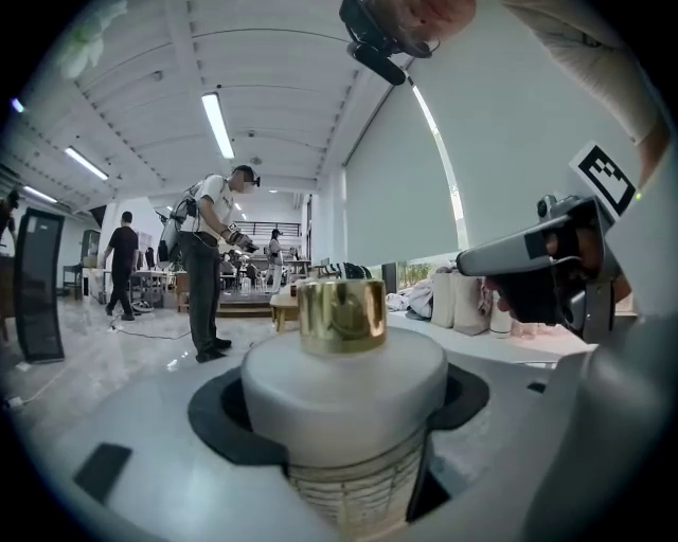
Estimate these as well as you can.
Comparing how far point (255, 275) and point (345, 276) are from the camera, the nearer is point (345, 276).
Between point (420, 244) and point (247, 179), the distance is 157 centimetres.
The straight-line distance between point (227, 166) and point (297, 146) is 146 centimetres.
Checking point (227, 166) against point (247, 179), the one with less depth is point (247, 179).
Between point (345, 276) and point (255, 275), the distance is 479 centimetres.
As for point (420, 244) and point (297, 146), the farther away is point (297, 146).
